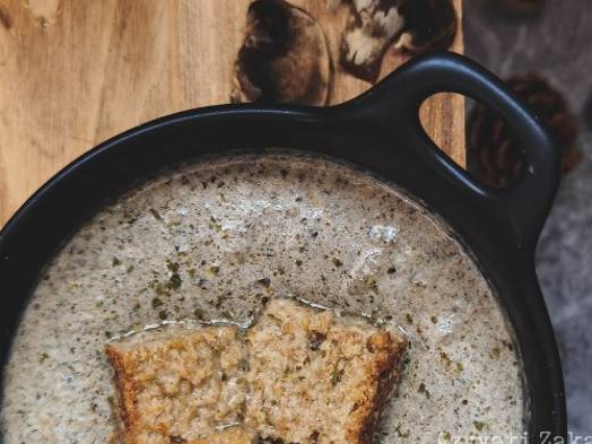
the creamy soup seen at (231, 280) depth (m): 0.322
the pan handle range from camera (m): 0.292
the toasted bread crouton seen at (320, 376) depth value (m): 0.319
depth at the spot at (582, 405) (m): 0.401
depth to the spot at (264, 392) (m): 0.321
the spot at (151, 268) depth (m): 0.319
